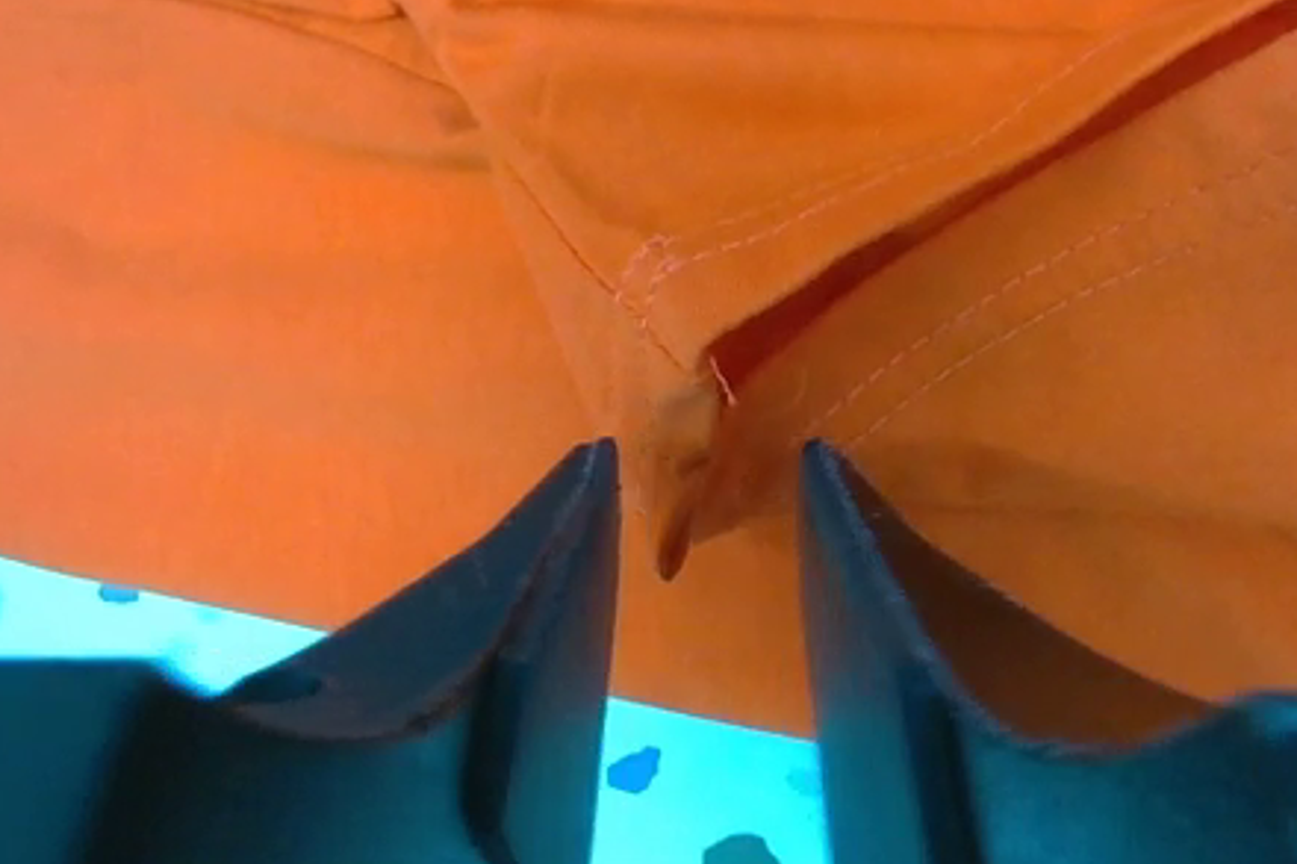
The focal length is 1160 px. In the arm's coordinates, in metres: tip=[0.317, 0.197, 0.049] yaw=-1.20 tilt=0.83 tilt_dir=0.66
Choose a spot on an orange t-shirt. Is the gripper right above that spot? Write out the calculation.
Orange t-shirt: at (349, 66)
Going straight down, the gripper lands at: (734, 457)
Error right in the picture ≈ -0.066 m
Error up in the picture ≈ 0.058 m
Picture right, in the arm's axes = (cos(yaw), sin(yaw)) = (cos(-1.20), sin(-1.20)) = (0.362, -0.932)
Picture up, in the arm's axes = (-sin(yaw), cos(yaw)) = (0.932, 0.362)
Move = error right × picture right + error up × picture up = -0.066 × (0.362, -0.932) + 0.058 × (0.932, 0.362) = (0.030, 0.083) m
New position = tip + move = (0.317, 0.197) + (0.030, 0.083) = (0.347, 0.280) m
Distance to move = √(0.030² + 0.083²) = 0.088 m
Lined up (within 0.02 m)? 0.088 ≥ 0.02, so no
